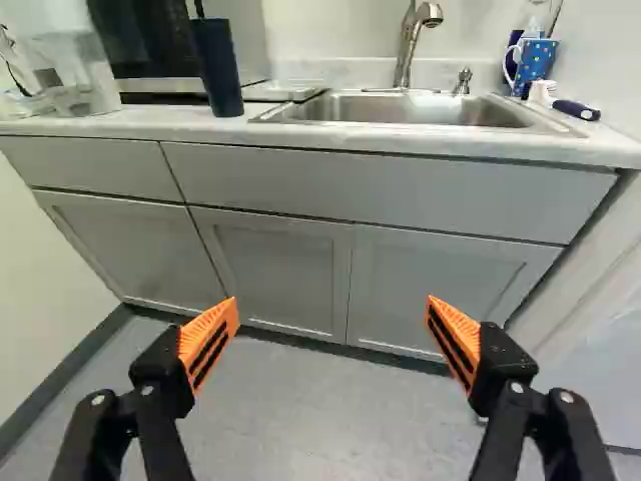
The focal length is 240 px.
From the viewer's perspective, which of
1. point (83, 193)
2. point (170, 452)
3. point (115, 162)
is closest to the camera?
point (170, 452)

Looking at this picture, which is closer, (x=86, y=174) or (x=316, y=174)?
(x=316, y=174)

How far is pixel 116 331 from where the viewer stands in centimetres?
105.1

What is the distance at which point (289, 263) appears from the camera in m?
0.696

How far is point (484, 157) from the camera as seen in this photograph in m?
0.420

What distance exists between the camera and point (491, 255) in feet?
1.770

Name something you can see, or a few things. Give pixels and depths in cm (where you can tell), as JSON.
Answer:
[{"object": "counter", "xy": [140, 124], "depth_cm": 51.7}, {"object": "tray", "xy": [286, 91]}, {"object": "tumbler", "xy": [217, 71], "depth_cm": 48.1}, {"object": "mug", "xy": [537, 61], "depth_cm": 63.3}, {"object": "sink", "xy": [412, 109], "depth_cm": 78.4}]

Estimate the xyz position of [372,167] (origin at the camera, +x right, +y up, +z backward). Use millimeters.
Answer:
(84, 165, -468)

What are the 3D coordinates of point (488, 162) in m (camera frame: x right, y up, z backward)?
(0.283, 0.158, -0.421)

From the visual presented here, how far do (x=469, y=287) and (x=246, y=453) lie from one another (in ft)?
2.703

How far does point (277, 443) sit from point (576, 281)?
2.982ft

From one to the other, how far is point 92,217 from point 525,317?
1315mm

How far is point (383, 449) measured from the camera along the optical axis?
0.730 meters

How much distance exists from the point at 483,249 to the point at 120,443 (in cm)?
62.2

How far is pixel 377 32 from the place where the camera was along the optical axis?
0.801 metres

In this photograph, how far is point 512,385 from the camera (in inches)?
4.12

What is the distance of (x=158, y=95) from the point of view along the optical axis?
0.681 meters

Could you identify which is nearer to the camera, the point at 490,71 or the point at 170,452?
the point at 170,452
